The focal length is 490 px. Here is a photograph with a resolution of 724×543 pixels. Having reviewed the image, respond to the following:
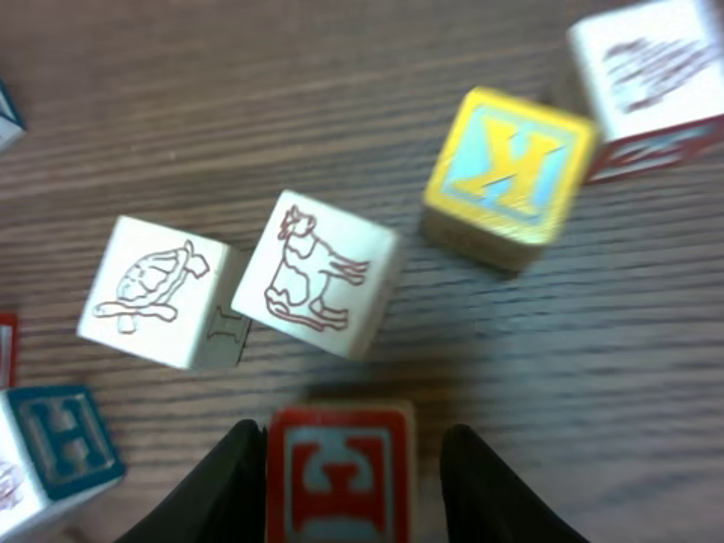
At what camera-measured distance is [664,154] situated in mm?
120

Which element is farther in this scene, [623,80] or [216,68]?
[216,68]

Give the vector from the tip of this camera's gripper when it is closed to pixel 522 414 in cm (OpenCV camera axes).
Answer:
(4.0, 0.2, 3.0)

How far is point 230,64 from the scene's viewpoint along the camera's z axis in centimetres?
15.7

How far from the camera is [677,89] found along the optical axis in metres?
0.10

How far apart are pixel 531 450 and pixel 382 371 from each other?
0.140ft

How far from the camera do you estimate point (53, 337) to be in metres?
0.15

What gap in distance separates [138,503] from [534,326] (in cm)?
11.8

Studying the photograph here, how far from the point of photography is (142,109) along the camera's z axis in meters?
0.16

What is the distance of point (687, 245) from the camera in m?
0.13

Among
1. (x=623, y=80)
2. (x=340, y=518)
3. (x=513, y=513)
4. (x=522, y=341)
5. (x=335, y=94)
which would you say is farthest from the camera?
(x=335, y=94)

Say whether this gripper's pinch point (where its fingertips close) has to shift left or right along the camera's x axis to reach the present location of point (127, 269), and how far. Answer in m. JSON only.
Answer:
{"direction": "left", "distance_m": 0.056}

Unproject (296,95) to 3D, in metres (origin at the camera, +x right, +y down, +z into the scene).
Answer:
(-0.020, -0.054, 0.151)

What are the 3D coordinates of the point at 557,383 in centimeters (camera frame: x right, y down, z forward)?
(5.1, 2.9, 12.6)

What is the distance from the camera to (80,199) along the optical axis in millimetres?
155

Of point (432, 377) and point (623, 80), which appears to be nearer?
point (623, 80)

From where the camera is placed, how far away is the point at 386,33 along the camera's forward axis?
151 millimetres

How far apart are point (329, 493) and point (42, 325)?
114 mm

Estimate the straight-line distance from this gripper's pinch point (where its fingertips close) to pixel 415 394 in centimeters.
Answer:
3.7

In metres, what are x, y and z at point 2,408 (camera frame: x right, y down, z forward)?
(-0.083, 0.032, 0.113)

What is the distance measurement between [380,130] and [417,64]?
24mm

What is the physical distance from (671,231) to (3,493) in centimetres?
17.5

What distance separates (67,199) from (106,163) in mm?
17

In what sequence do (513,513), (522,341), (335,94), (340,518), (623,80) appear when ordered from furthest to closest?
(335,94)
(522,341)
(623,80)
(340,518)
(513,513)

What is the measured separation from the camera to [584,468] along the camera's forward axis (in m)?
0.12

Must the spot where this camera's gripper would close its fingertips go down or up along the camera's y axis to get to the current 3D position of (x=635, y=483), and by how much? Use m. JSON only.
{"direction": "down", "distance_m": 0.018}
